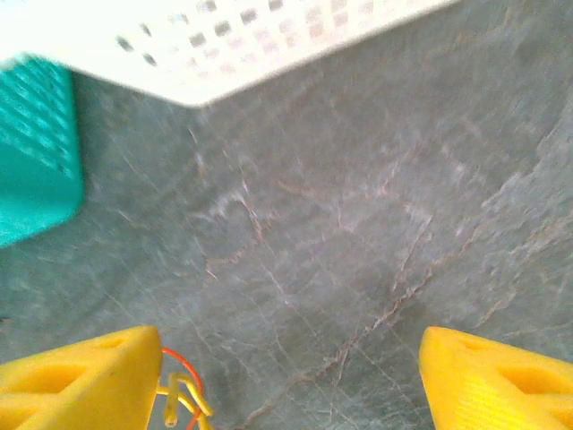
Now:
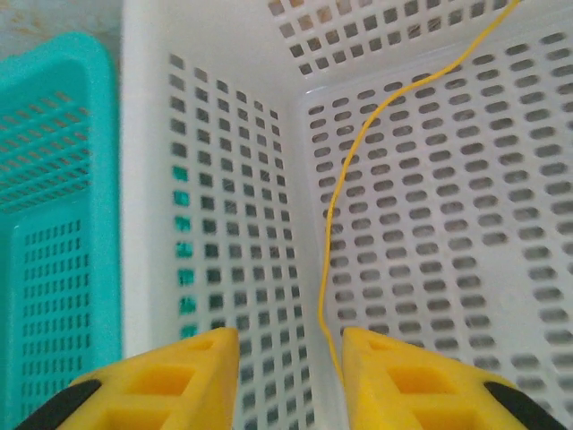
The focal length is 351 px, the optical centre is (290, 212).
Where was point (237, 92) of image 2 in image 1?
out of view
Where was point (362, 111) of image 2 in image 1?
out of view
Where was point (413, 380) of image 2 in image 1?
on the gripper
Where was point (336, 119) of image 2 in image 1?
out of view
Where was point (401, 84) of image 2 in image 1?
out of view
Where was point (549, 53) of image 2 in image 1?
out of view
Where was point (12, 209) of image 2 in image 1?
out of view
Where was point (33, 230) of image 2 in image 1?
out of view
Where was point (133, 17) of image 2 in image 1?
out of view
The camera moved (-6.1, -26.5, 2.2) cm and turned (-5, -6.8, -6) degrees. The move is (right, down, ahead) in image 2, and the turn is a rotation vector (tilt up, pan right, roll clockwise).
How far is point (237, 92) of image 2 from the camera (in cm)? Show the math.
In image 1: out of view, so can't triangulate
Depth ≈ 17.8 cm
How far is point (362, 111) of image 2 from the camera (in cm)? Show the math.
In image 1: out of view, so can't triangulate
Depth ≈ 20.7 cm
